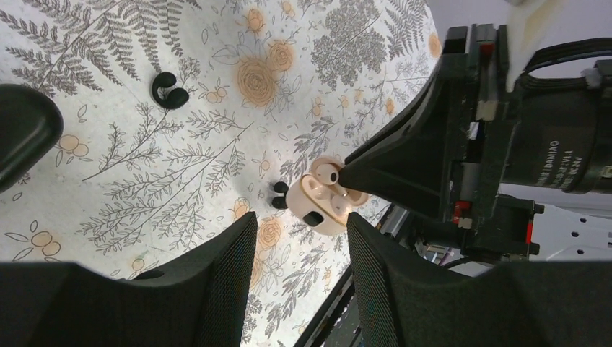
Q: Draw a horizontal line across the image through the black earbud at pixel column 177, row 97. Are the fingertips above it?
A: No.
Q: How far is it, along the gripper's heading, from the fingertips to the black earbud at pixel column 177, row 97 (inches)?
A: Roughly 4.3 inches ahead of the tips.
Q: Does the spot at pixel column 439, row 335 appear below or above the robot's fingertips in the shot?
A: The spot at pixel column 439, row 335 appears below the robot's fingertips in the shot.
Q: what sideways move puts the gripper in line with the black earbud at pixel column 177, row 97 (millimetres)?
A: My estimate is 94 millimetres left.
